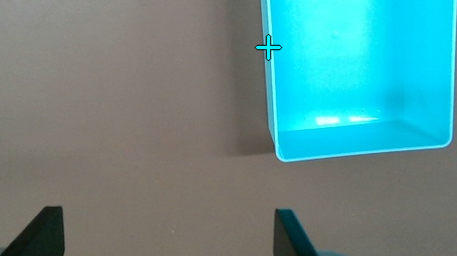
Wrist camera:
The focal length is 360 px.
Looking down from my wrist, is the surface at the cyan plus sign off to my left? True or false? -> false
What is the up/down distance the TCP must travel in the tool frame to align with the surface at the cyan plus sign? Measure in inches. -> 2.9 inches up
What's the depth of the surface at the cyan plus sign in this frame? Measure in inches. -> 19.3 inches
